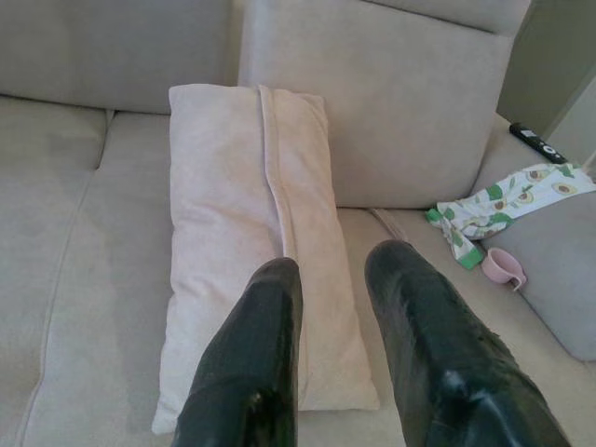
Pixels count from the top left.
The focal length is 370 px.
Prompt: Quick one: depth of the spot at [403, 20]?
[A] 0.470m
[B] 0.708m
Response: B

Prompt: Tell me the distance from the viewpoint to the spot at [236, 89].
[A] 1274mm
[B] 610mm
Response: B

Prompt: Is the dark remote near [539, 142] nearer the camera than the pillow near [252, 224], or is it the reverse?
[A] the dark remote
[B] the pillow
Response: B

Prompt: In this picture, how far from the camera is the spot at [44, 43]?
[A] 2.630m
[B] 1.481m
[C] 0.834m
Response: C

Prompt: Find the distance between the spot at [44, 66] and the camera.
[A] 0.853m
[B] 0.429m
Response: A

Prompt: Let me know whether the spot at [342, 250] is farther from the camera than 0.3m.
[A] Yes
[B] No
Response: A

